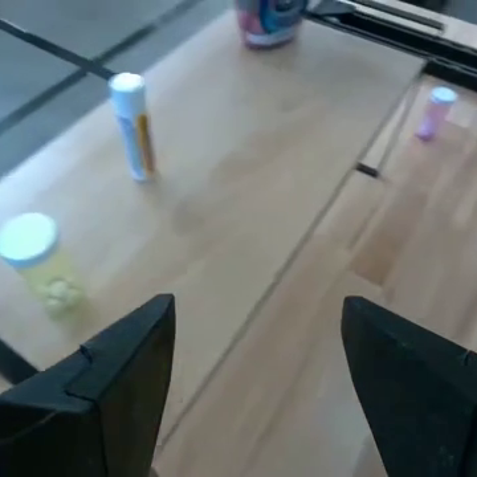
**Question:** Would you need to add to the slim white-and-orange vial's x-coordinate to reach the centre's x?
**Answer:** Yes.

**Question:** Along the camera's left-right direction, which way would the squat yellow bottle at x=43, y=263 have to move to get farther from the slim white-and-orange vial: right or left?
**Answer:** Left.

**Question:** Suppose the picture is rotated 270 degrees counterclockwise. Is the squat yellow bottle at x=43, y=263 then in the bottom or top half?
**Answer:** Top.

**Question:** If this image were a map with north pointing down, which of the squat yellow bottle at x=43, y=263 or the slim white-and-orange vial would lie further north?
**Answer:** The squat yellow bottle.

